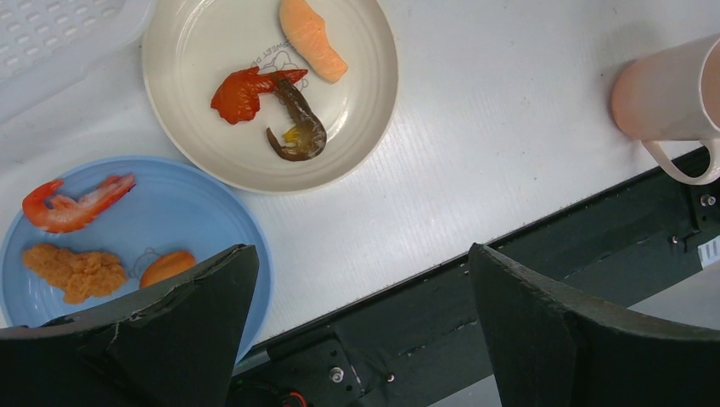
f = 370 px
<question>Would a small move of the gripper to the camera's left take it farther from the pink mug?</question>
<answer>yes</answer>
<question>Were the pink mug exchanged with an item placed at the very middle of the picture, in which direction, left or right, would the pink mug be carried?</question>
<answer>left</answer>
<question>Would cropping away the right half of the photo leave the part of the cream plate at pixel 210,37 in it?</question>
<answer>yes</answer>
